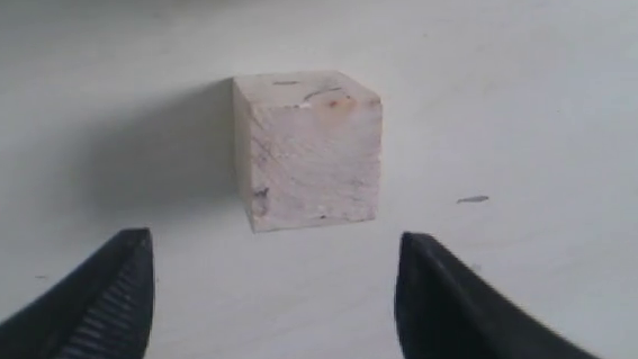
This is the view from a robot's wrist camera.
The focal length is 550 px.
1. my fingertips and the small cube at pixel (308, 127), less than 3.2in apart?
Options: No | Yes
Yes
